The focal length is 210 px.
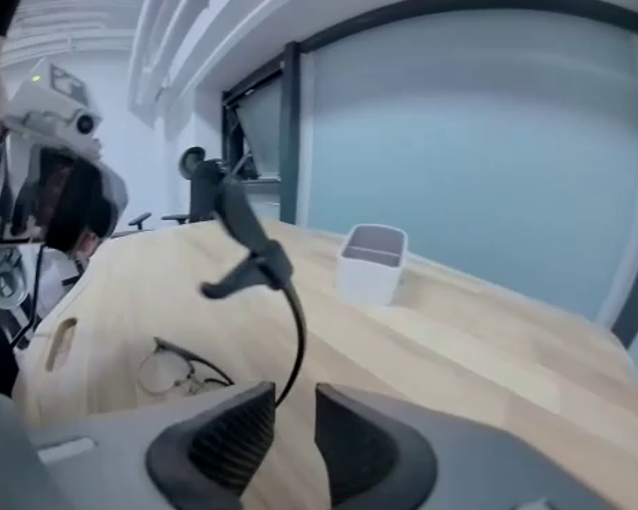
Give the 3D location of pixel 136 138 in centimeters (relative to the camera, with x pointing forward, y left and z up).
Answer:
(182.9, 213.4, 150.8)

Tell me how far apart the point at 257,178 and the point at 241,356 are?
7.314ft

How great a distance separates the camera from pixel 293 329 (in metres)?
0.232

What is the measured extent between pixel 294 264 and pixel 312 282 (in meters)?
0.091

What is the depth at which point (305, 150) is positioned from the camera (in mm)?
1245

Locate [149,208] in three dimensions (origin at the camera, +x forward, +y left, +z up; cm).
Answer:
(213.1, 212.1, 65.8)

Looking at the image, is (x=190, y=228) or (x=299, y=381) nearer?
(x=299, y=381)

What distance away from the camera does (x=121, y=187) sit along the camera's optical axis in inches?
4.98

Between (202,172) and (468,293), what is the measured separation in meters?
1.104

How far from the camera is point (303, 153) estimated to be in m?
1.256

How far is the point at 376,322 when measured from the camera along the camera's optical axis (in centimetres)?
25.7

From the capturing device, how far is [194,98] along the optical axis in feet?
4.879

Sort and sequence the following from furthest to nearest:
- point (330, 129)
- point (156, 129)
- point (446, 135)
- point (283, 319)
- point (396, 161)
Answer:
point (156, 129)
point (330, 129)
point (396, 161)
point (446, 135)
point (283, 319)

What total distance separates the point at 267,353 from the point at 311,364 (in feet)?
0.151

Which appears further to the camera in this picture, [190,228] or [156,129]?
[156,129]

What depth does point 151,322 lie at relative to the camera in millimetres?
208

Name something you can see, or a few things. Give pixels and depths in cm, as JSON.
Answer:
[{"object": "lenses", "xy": [173, 369], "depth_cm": 15.0}]

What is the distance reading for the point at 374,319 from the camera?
26.2 centimetres
